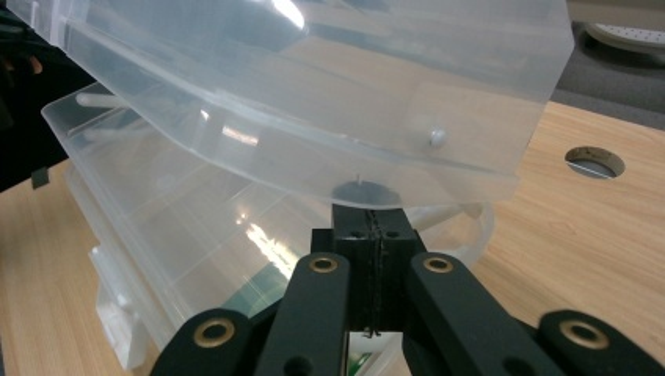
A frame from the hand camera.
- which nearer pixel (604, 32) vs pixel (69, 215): pixel (69, 215)
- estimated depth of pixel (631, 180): 315 millimeters
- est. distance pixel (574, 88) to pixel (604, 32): 333 millimeters
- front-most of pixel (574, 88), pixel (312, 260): pixel (312, 260)
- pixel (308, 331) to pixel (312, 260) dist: 20 millimeters
